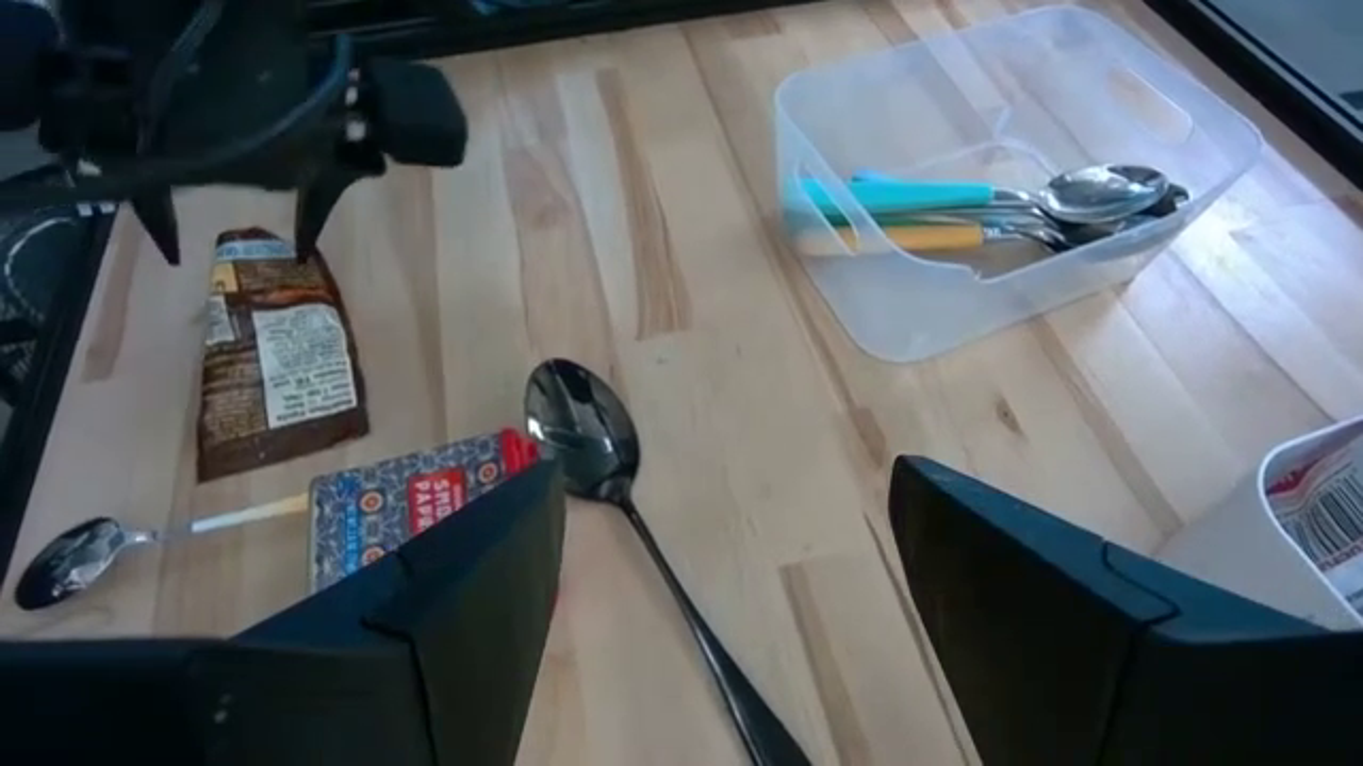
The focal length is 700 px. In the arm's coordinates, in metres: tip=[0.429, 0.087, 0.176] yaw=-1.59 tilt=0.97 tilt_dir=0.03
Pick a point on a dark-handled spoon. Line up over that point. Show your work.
Dark-handled spoon: pixel (578, 435)
Going straight down, the gripper lands at: (743, 707)
Offset right in the picture ≈ -0.067 m
Offset up in the picture ≈ 0.106 m
Picture right, in the arm's axes = (cos(yaw), sin(yaw)) = (cos(-1.59), sin(-1.59)) = (-0.019, -1.000)
Picture up, in the arm's axes = (-sin(yaw), cos(yaw)) = (1.000, -0.019)
Move = offset right · picture right + offset up · picture up = -0.067 · (-0.019, -1.000) + 0.106 · (1.000, -0.019) = (0.107, 0.065) m
New position = tip + move = (0.429, 0.087) + (0.107, 0.065) = (0.536, 0.152) m
Length of the move = √(0.107² + 0.065²) = 0.125 m
Lined up to begin with (within 0.02 m)? 0.125 ≥ 0.02, so no
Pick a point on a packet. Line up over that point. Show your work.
Packet: pixel (273, 381)
Going straight down, the gripper lands at: (743, 707)
Offset right in the picture ≈ -0.218 m
Offset up in the picture ≈ 0.140 m
Picture right, in the arm's axes = (cos(yaw), sin(yaw)) = (cos(-1.59), sin(-1.59)) = (-0.019, -1.000)
Picture up, in the arm's axes = (-sin(yaw), cos(yaw)) = (1.000, -0.019)
Move = offset right · picture right + offset up · picture up = -0.218 · (-0.019, -1.000) + 0.140 · (1.000, -0.019) = (0.144, 0.215) m
New position = tip + move = (0.429, 0.087) + (0.144, 0.215) = (0.573, 0.302) m
Length of the move = √(0.144² + 0.215²) = 0.259 m
Lined up to begin with (within 0.02 m)? 0.259 ≥ 0.02, so no
